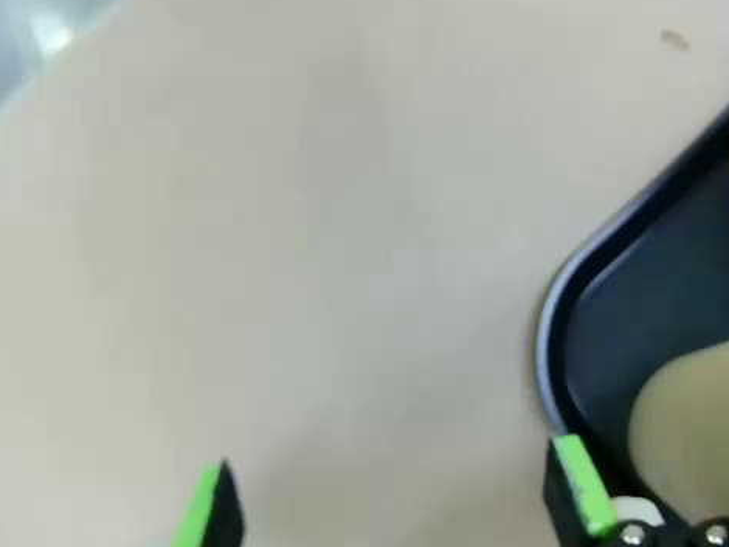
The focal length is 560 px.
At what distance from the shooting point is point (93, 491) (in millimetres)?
248

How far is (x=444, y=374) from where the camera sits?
0.766ft

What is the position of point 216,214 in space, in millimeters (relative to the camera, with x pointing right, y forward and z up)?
(-70, 259, 28)

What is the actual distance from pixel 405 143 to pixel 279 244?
0.240 ft

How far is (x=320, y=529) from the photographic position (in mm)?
231

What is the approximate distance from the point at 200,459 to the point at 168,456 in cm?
1.7

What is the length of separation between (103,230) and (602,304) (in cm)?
24.2

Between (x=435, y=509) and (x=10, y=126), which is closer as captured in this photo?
(x=435, y=509)

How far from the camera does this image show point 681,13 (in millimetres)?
240

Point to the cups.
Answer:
[726,436]

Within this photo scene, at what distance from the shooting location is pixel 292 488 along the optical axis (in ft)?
0.771

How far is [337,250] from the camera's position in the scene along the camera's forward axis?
248 millimetres

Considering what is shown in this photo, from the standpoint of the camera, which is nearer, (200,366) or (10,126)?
(200,366)

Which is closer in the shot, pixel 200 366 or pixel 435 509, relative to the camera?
pixel 435 509

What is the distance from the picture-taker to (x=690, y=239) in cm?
22.3

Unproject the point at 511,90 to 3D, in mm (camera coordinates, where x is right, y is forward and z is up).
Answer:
(69, 247, 85)

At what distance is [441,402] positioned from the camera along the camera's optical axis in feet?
0.760

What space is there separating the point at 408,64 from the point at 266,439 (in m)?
0.186
